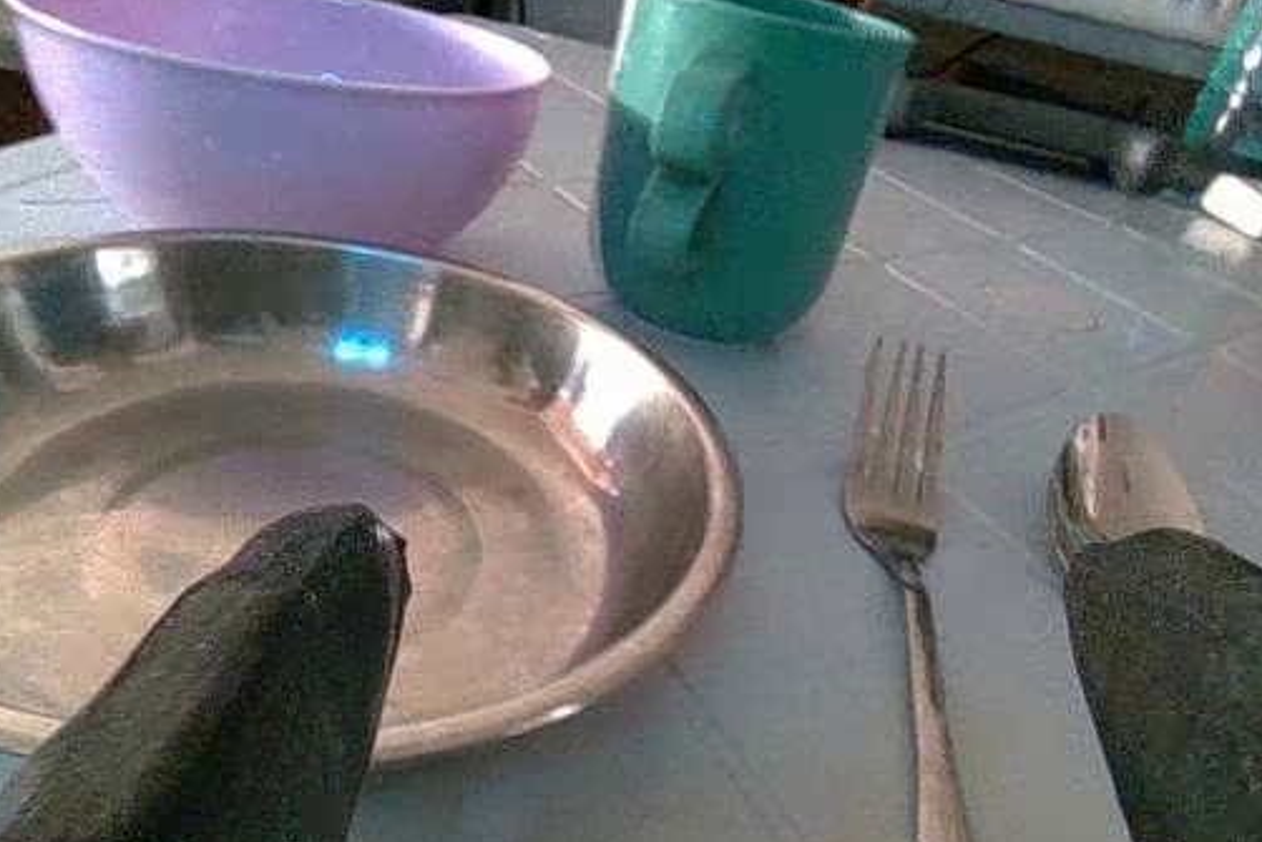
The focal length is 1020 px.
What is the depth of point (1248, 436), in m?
0.334
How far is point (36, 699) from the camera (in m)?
0.146
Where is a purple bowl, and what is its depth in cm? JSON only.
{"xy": [217, 99], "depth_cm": 22.1}
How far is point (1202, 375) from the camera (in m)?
0.374
